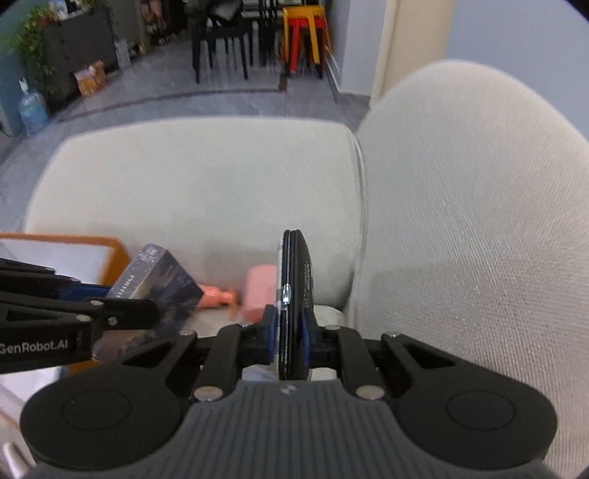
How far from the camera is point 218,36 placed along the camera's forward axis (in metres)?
1.46

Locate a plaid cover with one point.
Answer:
(295,294)

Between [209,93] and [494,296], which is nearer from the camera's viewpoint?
[494,296]

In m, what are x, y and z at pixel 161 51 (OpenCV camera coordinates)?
(-2.011, -3.022, 3.004)

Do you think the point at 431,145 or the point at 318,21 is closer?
the point at 431,145

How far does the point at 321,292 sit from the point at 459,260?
7.85 inches

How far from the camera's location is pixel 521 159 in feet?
0.50

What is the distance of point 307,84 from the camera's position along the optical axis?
181.5 cm

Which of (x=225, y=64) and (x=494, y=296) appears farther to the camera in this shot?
(x=225, y=64)

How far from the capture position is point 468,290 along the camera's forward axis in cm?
17.5

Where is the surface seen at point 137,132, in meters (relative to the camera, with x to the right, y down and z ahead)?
(-0.263, -0.197, 0.376)

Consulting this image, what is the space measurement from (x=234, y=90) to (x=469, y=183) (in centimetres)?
193.0

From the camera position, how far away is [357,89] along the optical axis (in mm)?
1465

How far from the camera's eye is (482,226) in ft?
0.58

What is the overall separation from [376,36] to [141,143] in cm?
149.7

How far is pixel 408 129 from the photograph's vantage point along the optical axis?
11.44 inches

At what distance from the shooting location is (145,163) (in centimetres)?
36.5

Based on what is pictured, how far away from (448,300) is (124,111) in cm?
223.1
